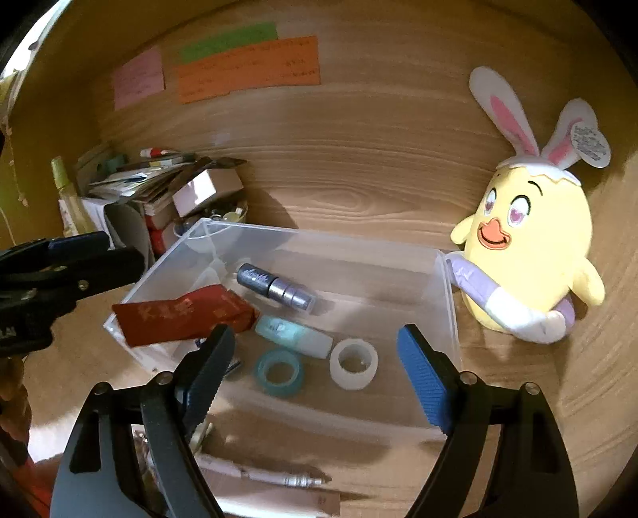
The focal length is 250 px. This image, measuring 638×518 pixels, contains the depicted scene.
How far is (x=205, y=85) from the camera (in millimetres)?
246

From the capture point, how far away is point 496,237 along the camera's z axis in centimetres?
17.4

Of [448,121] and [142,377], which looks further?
[448,121]

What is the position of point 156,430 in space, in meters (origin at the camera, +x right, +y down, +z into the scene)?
(-0.044, 0.046, 0.046)

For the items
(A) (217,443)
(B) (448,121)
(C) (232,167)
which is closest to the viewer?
(A) (217,443)

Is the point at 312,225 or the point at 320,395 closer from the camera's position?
the point at 320,395

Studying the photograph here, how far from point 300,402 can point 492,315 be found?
0.564ft

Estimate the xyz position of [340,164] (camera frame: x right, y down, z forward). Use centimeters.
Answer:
(3.3, -12.5, 28.7)

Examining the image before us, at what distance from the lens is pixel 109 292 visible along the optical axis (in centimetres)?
28.0

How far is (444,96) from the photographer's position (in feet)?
0.644

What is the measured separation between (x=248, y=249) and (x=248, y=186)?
12.2 centimetres

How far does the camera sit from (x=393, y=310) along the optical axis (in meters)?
0.250

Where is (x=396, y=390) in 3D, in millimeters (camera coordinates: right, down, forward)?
(70, 107, 183)

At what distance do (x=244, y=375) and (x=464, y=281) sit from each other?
209 millimetres

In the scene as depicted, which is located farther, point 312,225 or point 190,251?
point 312,225

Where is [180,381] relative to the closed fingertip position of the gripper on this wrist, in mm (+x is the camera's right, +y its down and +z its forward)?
(-46, 3, -61)

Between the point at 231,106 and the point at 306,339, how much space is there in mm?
299

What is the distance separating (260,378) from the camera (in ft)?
0.593

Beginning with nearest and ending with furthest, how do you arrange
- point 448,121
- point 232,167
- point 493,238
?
point 493,238 < point 448,121 < point 232,167

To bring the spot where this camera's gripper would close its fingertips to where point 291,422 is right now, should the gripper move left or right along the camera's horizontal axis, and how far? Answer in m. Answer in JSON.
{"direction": "left", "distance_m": 0.019}

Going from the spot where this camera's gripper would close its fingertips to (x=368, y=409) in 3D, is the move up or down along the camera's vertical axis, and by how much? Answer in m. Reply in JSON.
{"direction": "down", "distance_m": 0.081}

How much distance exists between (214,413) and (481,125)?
1.312 ft

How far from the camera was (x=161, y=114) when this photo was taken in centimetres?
28.1

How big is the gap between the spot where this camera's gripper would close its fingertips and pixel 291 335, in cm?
8.9

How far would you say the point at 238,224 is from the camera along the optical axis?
0.812 feet

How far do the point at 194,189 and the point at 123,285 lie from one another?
8.24 inches

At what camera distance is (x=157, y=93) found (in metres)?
0.258
